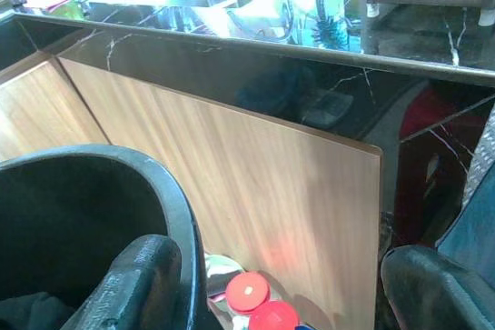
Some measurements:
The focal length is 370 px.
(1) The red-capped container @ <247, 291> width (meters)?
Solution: 0.109
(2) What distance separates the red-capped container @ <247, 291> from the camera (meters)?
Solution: 0.882
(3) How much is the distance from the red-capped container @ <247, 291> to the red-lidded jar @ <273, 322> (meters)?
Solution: 0.109
